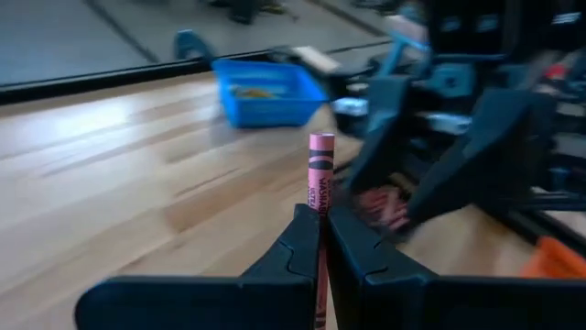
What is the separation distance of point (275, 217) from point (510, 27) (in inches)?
10.46

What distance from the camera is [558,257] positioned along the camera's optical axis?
1.138 ft

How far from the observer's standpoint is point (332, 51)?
333.7cm

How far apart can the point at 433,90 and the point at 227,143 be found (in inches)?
11.50

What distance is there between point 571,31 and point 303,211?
209mm

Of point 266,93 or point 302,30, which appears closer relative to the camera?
point 266,93

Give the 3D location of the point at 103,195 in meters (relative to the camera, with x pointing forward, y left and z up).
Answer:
(0.303, 0.197, -0.029)

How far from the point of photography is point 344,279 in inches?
2.87

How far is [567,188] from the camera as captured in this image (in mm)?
160

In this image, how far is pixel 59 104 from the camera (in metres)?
0.382

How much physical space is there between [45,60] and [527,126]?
2.504 m

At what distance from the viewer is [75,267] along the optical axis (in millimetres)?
247

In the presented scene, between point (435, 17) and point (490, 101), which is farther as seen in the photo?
point (435, 17)

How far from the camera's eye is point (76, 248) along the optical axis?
0.258 metres

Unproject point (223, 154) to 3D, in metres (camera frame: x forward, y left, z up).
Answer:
(0.397, 0.095, 0.017)

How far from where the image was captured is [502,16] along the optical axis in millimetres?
153

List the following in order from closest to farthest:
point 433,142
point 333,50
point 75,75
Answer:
point 433,142 < point 75,75 < point 333,50

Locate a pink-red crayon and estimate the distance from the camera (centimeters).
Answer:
(320, 179), 9.9 centimeters
